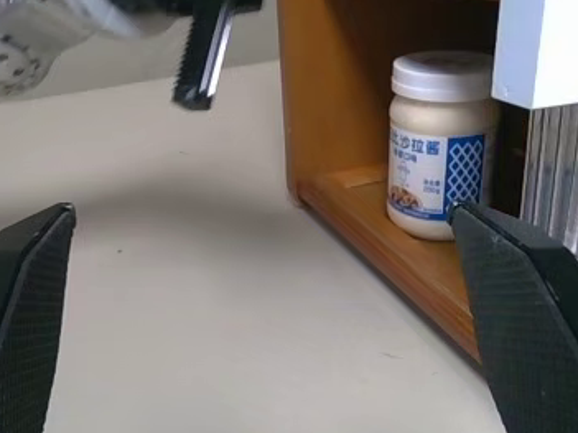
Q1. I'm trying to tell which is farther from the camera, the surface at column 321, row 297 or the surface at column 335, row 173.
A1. The surface at column 335, row 173

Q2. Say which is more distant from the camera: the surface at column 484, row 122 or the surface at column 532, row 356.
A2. The surface at column 484, row 122

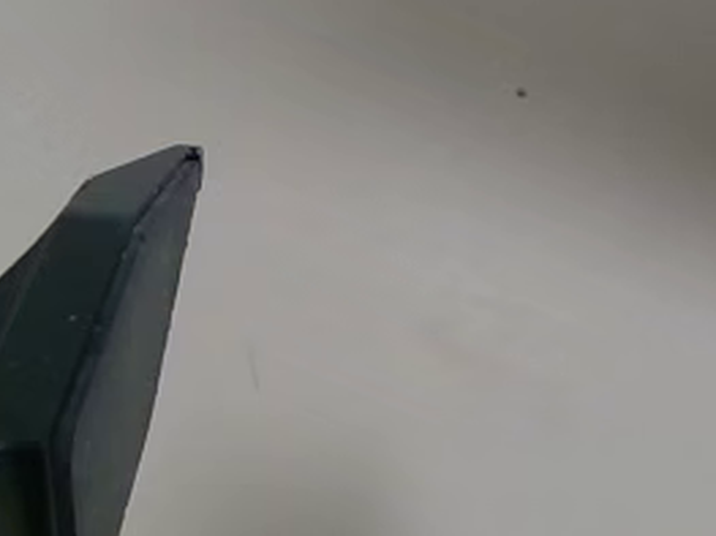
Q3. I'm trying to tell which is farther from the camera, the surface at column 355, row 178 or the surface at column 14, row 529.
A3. The surface at column 355, row 178

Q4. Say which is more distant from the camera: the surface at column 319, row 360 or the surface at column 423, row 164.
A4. The surface at column 423, row 164

